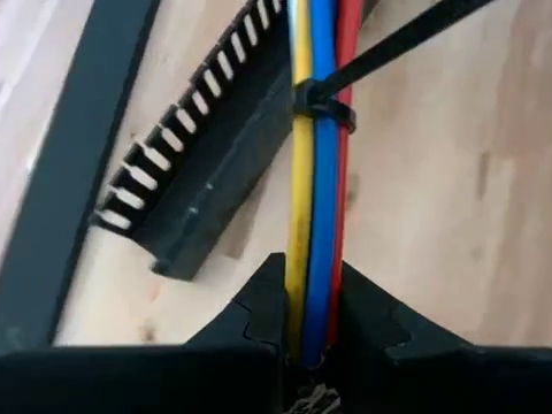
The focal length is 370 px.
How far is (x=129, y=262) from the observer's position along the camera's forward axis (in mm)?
233

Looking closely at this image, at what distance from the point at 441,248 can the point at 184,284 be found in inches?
5.89

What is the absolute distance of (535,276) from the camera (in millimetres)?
195

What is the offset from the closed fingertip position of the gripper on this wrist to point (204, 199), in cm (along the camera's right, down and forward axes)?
(-4.8, -2.4, 9.2)

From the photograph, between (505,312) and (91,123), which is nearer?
(505,312)

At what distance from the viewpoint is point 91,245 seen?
0.790 ft

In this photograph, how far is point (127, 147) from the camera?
26.0 centimetres

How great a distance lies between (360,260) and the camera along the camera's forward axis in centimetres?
21.2

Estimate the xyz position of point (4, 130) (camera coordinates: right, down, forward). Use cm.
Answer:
(-20.9, -5.9, 28.2)

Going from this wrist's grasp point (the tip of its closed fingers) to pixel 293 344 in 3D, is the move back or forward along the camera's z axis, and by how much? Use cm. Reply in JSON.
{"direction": "back", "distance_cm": 3.1}

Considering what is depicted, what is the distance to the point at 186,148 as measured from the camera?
23.0 cm

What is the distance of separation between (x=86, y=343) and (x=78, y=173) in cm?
11.2

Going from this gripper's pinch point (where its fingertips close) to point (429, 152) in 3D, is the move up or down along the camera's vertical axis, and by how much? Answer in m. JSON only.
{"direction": "up", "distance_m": 0.053}

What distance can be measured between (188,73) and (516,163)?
0.728ft

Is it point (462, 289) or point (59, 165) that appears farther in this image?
point (59, 165)

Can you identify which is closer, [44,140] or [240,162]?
[240,162]

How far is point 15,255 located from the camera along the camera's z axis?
24.0cm

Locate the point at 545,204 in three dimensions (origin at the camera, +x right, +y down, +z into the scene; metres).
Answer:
(0.149, -0.002, 0.204)

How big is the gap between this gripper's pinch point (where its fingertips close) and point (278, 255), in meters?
0.012

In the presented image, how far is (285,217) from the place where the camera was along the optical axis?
226mm

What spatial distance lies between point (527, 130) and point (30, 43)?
373mm

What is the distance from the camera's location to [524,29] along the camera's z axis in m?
0.234

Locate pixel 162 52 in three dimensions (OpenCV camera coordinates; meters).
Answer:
(-0.085, -0.116, 0.279)

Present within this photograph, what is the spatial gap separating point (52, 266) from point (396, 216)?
0.215m

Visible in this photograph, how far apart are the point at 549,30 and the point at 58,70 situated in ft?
1.141
